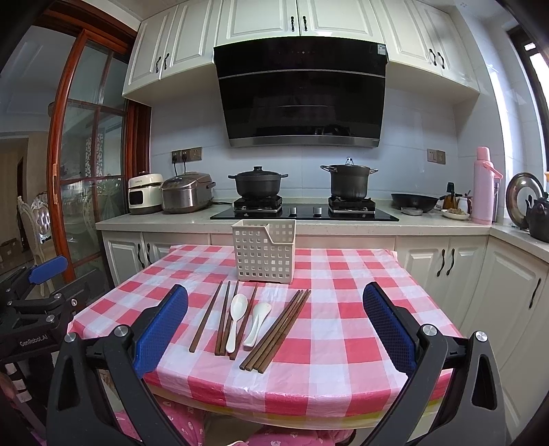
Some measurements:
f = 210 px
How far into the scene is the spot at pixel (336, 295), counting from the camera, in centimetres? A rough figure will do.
45 cm
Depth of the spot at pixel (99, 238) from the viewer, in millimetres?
1071 mm
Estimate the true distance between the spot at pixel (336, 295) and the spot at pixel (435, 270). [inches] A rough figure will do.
26 in
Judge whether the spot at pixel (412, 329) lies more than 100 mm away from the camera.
No
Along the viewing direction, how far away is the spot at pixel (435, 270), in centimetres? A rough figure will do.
74 cm
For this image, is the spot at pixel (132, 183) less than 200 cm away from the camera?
Yes
